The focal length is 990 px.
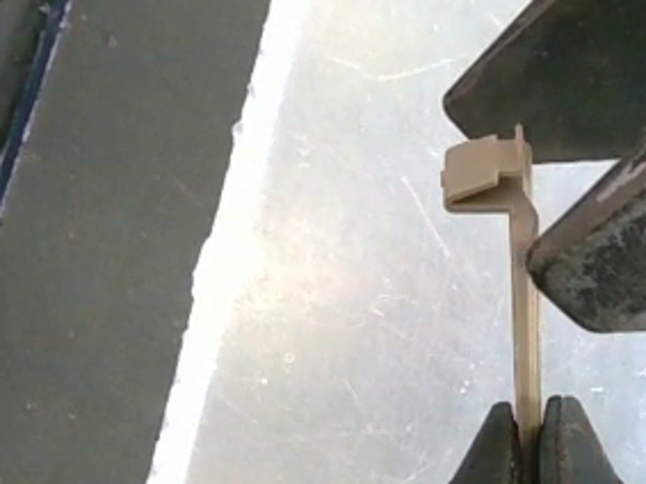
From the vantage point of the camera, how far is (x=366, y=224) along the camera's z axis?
0.303m

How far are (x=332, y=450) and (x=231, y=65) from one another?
110 mm

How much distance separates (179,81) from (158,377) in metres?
0.069

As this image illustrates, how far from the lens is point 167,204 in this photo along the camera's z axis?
0.241 meters

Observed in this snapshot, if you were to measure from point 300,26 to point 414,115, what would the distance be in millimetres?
59

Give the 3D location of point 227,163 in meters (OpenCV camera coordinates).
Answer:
(-0.022, -0.019, 0.257)

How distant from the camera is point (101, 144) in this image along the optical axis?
22.7 centimetres

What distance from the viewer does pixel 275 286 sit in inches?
10.63

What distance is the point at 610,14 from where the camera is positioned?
0.126 meters

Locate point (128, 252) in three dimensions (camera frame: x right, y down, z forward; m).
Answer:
(-0.041, 0.003, 0.232)

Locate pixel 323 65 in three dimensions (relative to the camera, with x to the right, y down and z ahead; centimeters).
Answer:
(0.1, -5.0, 28.9)

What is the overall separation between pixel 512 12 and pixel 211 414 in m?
0.209

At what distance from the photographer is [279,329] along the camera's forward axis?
27.1cm

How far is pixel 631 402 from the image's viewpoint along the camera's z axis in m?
0.465

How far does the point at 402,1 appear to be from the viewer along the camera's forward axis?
32.1 centimetres

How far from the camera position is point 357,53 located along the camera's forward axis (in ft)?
0.987

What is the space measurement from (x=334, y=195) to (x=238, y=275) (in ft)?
0.149
